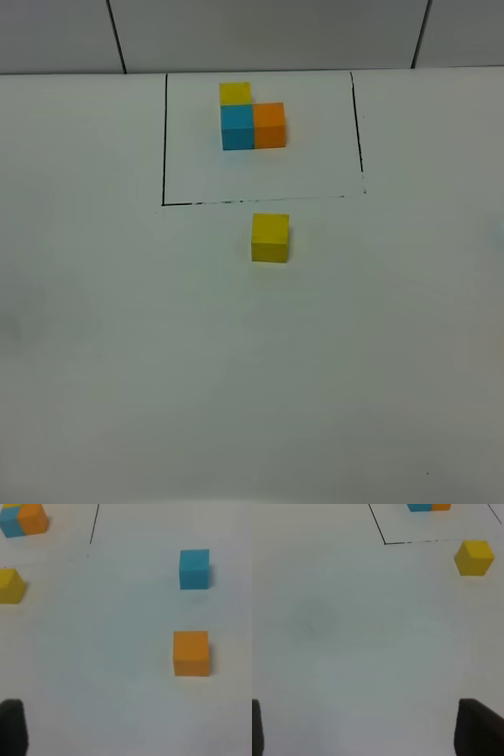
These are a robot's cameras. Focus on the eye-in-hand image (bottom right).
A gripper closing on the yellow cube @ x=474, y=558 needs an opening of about 2.3 inches.
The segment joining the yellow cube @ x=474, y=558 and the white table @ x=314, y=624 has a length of 10.3 inches.
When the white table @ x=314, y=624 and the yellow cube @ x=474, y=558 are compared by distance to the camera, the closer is the white table.
